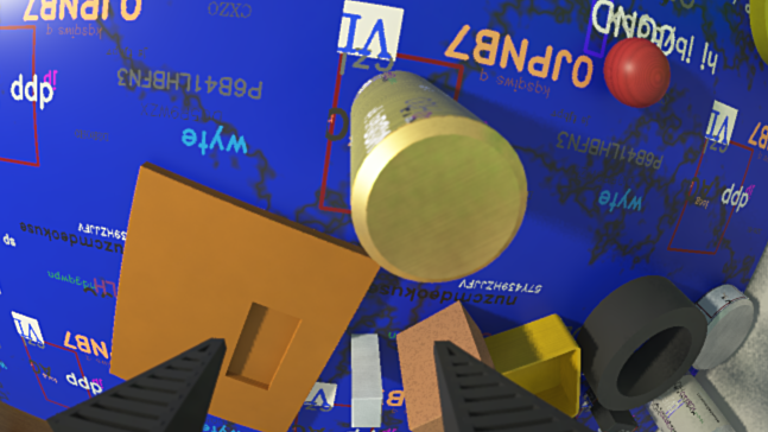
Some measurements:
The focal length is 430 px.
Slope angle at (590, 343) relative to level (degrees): 90
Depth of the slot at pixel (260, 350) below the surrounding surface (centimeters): 0.6
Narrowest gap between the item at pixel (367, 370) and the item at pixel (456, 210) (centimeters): 13.1
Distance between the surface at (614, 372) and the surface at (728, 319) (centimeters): 14.2
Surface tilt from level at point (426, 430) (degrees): 1
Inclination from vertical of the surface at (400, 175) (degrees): 90
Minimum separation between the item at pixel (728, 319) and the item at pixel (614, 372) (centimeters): 1.2
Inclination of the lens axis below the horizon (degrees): 65
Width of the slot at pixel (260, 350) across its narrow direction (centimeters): 3.6
